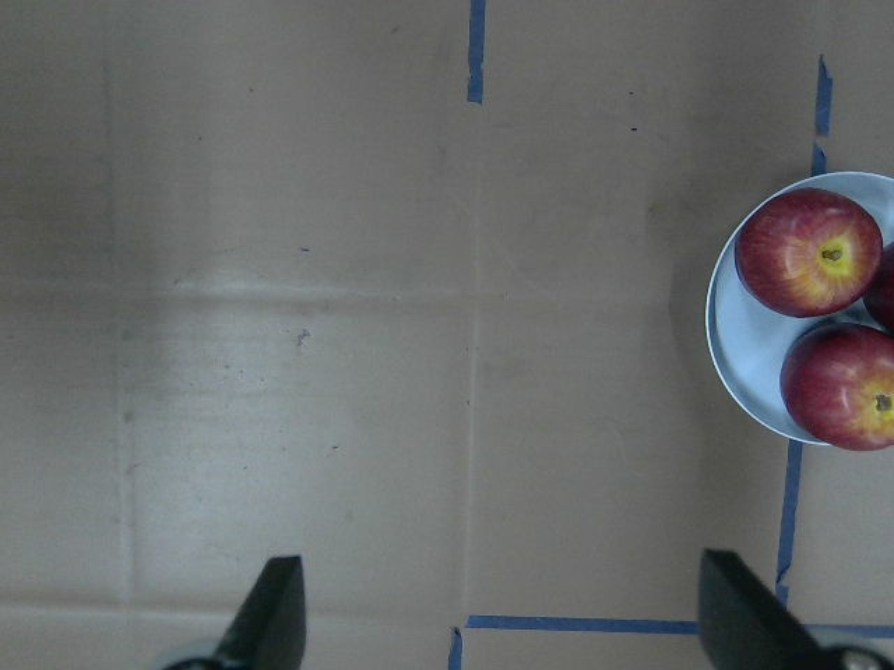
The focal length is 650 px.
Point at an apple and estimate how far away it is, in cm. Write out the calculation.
Position in the image: (808, 250)
Opposite edges: (778, 310), (836, 194)
Size in the image = √((836 - 778)² + (310 - 194)²) = 130 px
True size ≈ 7.6 cm
Distance from the camera = focal length · true size / size in the image = 650 · 7.6 / 130 = 38.0 cm
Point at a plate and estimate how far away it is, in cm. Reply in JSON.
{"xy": [749, 338], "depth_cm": 44.7}
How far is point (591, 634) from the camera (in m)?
0.477
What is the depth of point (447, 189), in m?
0.444
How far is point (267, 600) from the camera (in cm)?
12.3
